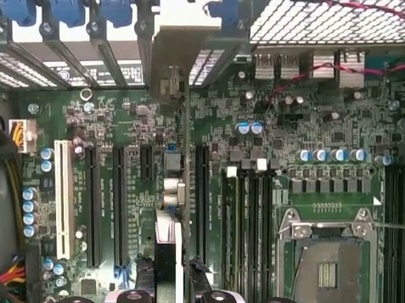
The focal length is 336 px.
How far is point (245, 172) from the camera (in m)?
0.237
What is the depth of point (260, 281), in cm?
25.4
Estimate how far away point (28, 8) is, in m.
0.131
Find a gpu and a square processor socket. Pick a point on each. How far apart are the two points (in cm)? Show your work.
Gpu: at (170, 243), depth ≈ 13.1 cm
Square processor socket: at (325, 264), depth ≈ 25.3 cm
Gap across the image ≈ 13.2 cm
Depth gap = 25.3 - 13.1 = 12.2 cm
Total distance = √(gap across the image² + depth gap²) = √(13.2² + 12.2²) = 18.0 cm
